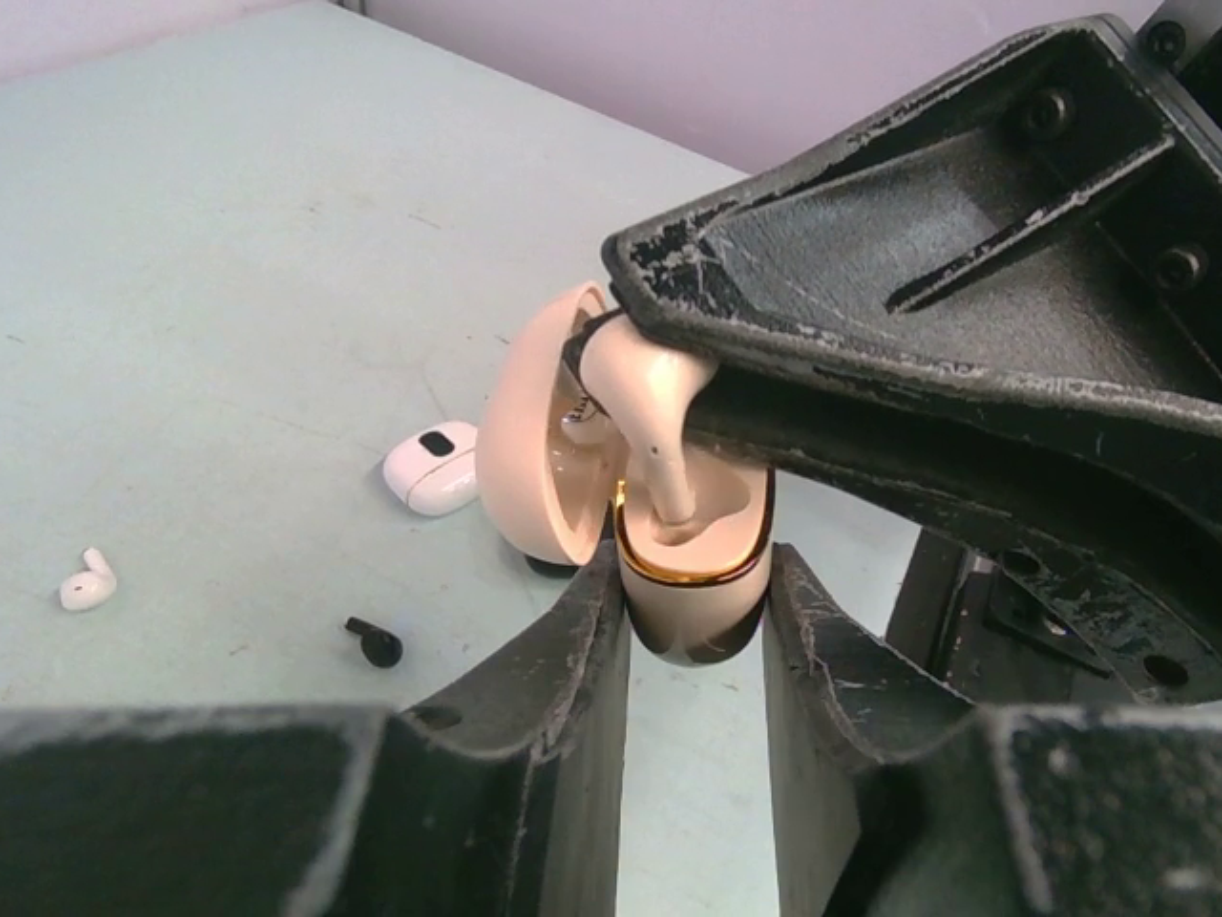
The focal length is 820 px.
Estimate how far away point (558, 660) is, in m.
0.092
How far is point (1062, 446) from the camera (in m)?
0.107
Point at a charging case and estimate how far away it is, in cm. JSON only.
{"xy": [552, 482], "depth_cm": 10.7}
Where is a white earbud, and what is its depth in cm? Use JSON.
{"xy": [90, 587], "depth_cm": 32.9}
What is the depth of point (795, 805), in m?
0.087
